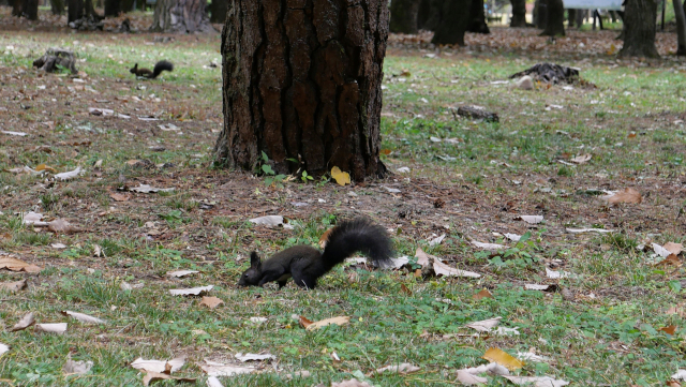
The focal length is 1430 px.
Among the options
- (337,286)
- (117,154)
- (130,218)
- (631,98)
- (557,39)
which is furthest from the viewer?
(557,39)

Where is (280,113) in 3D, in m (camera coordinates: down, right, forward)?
(-0.68, -0.53, 12.02)

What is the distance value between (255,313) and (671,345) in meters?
2.10

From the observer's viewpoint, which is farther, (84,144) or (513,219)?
(84,144)

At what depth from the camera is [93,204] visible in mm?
10937

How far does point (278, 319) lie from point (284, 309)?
15.4 inches

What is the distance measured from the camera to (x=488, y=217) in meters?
11.4

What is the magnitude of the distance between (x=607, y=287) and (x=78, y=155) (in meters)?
6.79

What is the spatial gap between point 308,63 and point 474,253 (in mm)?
2836

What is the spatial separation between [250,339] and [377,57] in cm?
595

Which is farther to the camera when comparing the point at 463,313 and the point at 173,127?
the point at 173,127

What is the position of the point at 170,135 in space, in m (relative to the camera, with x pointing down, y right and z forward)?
(-0.67, -2.00, 16.66)

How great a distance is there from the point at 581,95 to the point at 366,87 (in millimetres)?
14821

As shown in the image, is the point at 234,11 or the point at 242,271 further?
the point at 234,11

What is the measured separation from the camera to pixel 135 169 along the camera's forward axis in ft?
41.8

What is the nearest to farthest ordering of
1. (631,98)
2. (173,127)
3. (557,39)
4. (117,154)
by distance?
1. (117,154)
2. (173,127)
3. (631,98)
4. (557,39)

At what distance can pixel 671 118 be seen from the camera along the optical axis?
21.2m

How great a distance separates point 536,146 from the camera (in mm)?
17125

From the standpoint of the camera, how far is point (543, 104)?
23.9 m

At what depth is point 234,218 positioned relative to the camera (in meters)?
10.6

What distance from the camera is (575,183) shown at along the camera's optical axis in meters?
13.9

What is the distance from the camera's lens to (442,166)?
14867 mm

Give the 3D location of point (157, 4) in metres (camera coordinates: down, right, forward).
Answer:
(-6.50, -6.41, 49.28)
